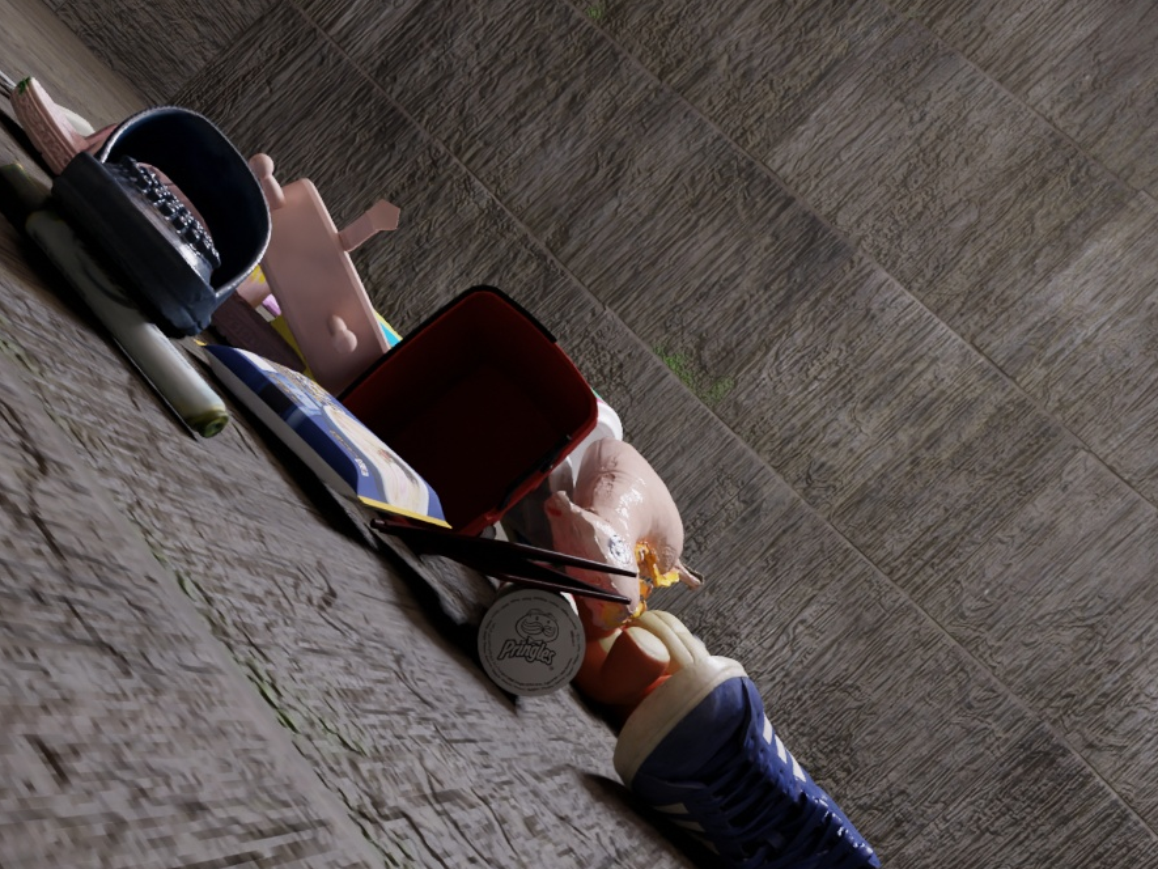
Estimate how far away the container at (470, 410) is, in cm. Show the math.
Opposite edges: (410, 465), (555, 337)
Real size across the view ≈ 11.5 cm
Size in pixels = √((555 - 410)² + (465 - 337)²) = 193 px
Focal length ≈ 1200 px
Distance = focal length · real size / size in pixels = 1200 · 11.5 / 193 = 71.5 cm
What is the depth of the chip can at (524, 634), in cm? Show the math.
Opposite edges: (530, 587), (530, 697)
Real size across the view ≈ 6.2 cm
Size in pixels = 697 - 587 = 110 px
Distance = focal length · real size / size in pixels = 1200 · 6.2 / 110 = 67.6 cm
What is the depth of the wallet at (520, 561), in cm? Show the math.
Opposite edges: (373, 520), (636, 577)
Real size across the view ≈ 13.7 cm
Size in pixels = √((636 - 373)² + (577 - 520)²) = 269 px
Distance = focal length · real size / size in pixels = 1200 · 13.7 / 269 = 61.1 cm
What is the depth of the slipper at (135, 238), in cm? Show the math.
Opposite edges: (70, 160), (205, 328)
Real size across the view ≈ 10.1 cm
Size in pixels = √((205 - 70)² + (328 - 160)²) = 216 px
Distance = focal length · real size / size in pixels = 1200 · 10.1 / 216 = 56.1 cm
